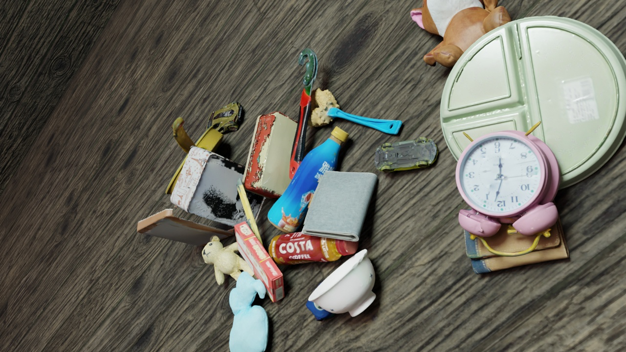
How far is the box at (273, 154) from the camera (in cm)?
92.1
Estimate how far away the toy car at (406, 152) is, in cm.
73.1
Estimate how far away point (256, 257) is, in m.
0.843
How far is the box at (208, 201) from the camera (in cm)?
95.6
